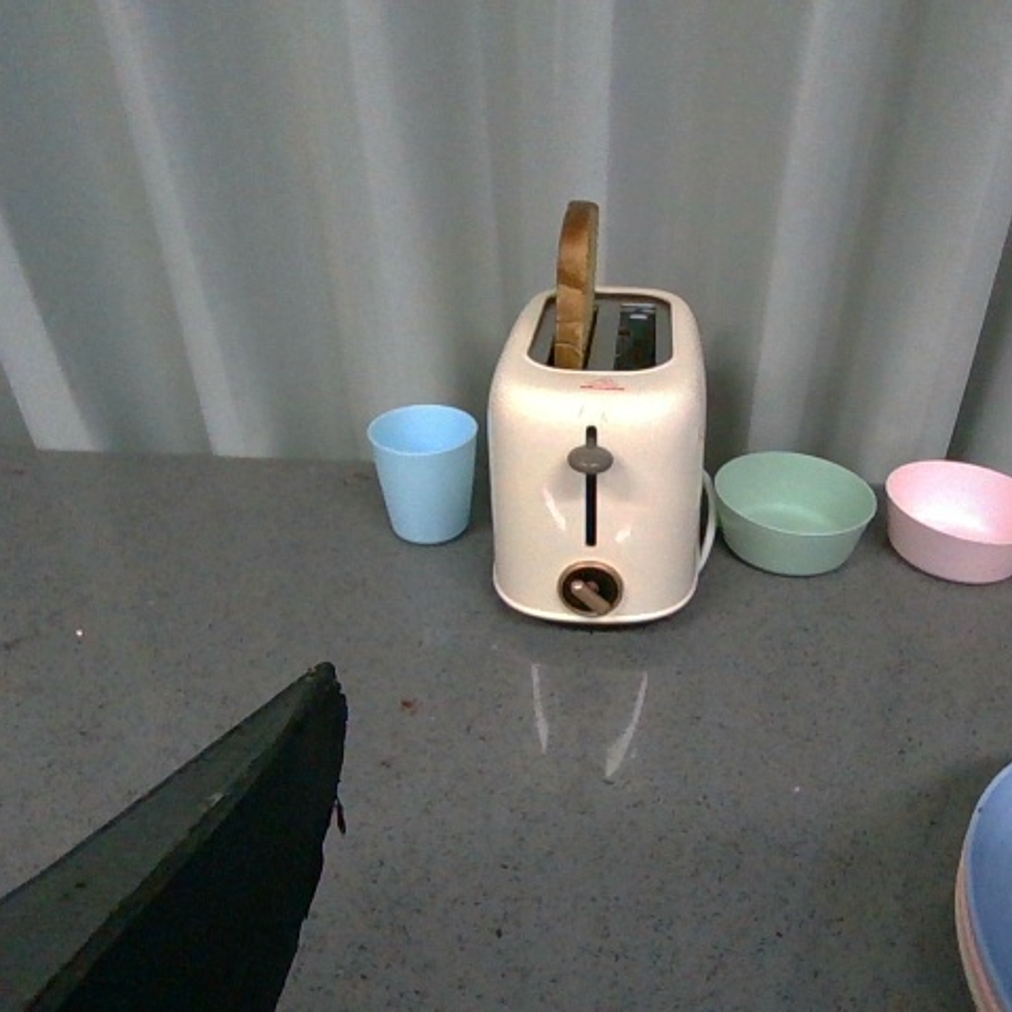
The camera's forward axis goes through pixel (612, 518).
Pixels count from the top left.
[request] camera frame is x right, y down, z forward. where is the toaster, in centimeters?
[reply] (-0.8, -4.1, 45.9)
